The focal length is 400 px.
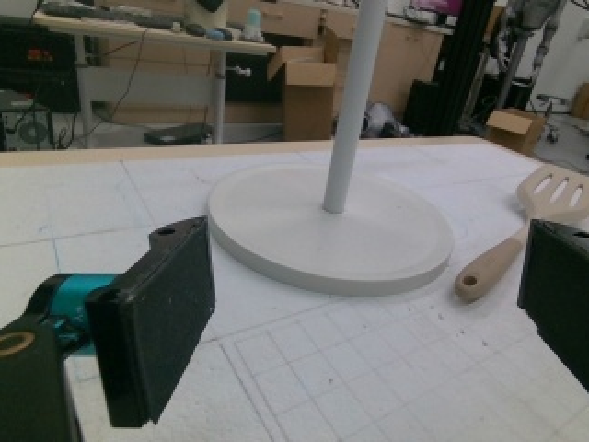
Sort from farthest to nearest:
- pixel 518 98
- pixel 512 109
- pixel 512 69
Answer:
pixel 518 98
pixel 512 69
pixel 512 109

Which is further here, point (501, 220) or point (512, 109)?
point (512, 109)

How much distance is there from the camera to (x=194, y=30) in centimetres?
147.9

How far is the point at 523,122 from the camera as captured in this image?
260.6 centimetres

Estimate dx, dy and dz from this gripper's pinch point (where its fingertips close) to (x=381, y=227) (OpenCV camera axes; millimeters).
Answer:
(54, -2, 217)

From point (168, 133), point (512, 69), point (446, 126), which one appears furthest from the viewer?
point (512, 69)

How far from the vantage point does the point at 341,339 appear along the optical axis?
0.743ft

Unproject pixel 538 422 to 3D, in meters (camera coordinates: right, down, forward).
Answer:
(0.122, 0.101, 0.189)

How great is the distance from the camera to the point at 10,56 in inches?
91.36

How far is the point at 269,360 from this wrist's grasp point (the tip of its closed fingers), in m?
0.120

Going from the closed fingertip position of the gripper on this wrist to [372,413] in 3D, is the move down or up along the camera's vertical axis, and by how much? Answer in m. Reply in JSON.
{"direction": "down", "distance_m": 0.084}

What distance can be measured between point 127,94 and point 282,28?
1.086 meters

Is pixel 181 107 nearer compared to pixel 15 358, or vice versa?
pixel 15 358

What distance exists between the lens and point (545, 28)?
10.465ft

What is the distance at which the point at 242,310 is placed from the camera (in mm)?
239

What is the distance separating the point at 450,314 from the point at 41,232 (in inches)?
11.05

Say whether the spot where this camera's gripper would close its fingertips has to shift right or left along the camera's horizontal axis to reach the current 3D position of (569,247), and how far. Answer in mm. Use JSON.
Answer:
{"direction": "right", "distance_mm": 37}

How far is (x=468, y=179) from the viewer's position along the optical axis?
0.501m

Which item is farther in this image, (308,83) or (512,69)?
(512,69)

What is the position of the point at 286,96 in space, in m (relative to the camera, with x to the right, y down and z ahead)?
(-0.041, -0.682, 2.203)

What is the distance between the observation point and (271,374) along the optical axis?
200mm

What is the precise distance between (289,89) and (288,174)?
6.197 ft

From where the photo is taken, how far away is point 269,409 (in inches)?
7.20

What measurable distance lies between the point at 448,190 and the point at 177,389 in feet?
1.223

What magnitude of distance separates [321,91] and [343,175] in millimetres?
2025

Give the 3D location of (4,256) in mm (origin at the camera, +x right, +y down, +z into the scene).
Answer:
(-176, 22, 258)

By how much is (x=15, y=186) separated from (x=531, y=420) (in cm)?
39.2
